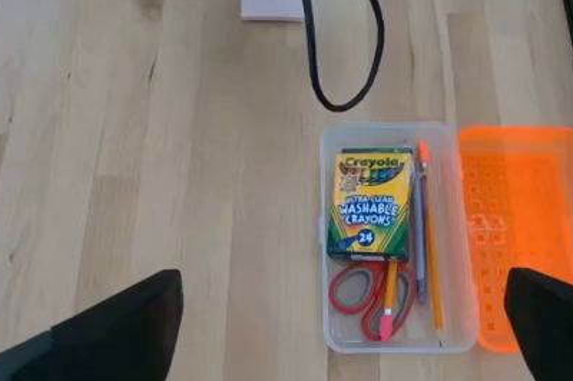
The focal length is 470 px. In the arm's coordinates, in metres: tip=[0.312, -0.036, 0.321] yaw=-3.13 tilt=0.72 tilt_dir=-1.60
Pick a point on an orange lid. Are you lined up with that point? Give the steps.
Orange lid: at (542, 231)
Where the gripper would land if lowered vertically: (294, 358)
Error right in the picture ~ 0.248 m
Error up in the picture ~ 0.121 m
Picture right, in the arm's axes = (cos(yaw), sin(yaw)) = (cos(-3.13), sin(-3.13)) = (-1.000, -0.012)
Picture up, in the arm's axes = (-sin(yaw), cos(yaw)) = (0.012, -1.000)
Move = error right * picture right + error up * picture up = 0.248 * (-1.000, -0.012) + 0.121 * (0.012, -1.000) = (-0.247, -0.124) m
New position = tip + move = (0.312, -0.036) + (-0.247, -0.124) = (0.065, -0.160) m
Length of the move = sqrt((-0.247)**2 + (-0.124)**2) = 0.276 m
Lined up (within 0.02 m)? 0.276 >= 0.02, so no
